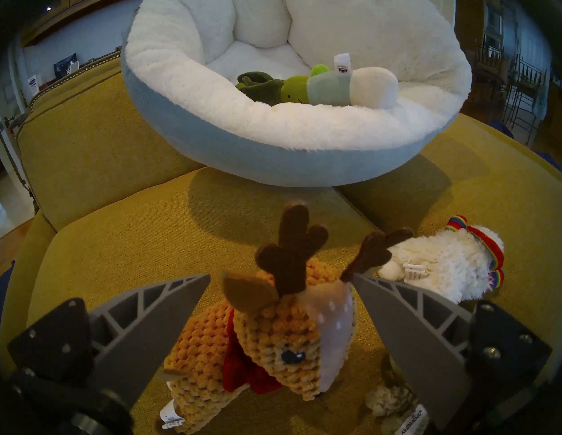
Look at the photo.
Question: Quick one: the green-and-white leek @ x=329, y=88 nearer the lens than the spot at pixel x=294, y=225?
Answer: no

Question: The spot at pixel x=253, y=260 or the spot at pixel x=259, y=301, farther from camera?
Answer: spot at pixel x=253, y=260

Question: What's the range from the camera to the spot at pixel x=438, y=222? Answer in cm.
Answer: 28.9

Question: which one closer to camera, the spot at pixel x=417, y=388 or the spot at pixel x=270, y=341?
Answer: spot at pixel x=417, y=388

